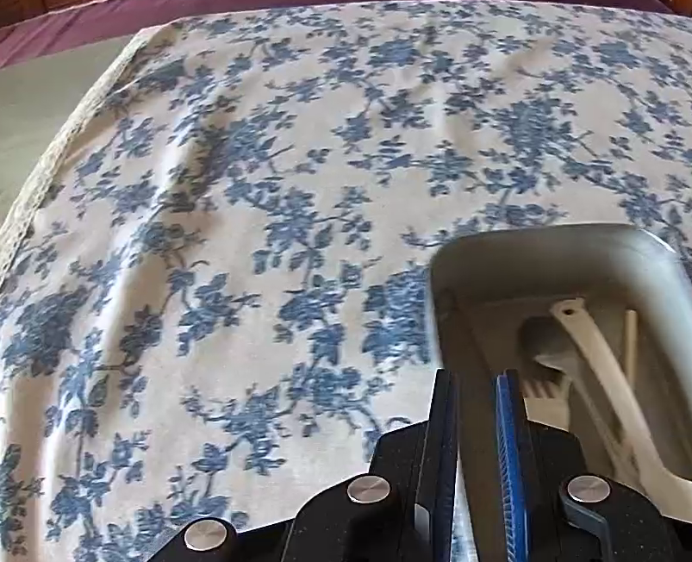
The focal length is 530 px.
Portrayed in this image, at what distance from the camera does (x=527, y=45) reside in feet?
1.56

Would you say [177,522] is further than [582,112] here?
No

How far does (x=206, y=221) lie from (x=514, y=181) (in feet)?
0.69

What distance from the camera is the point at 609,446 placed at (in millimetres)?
214

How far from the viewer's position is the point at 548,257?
0.25 m

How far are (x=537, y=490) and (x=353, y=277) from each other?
0.23 metres

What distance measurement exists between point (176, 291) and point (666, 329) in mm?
276

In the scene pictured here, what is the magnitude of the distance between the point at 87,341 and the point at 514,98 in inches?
14.63

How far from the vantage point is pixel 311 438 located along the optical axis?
24.2 centimetres

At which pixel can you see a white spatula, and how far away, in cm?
(601, 350), 22.3 cm

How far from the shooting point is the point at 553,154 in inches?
14.02

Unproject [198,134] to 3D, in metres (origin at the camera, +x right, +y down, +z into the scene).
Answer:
(-0.124, -0.115, 0.410)

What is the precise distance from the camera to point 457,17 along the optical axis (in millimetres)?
529

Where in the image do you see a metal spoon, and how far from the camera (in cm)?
[541, 343], 25.5 cm

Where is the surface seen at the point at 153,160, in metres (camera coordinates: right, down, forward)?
(-0.159, -0.092, 0.402)

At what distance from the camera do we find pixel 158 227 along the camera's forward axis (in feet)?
1.11

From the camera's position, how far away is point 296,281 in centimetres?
30.5

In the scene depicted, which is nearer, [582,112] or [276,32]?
[582,112]
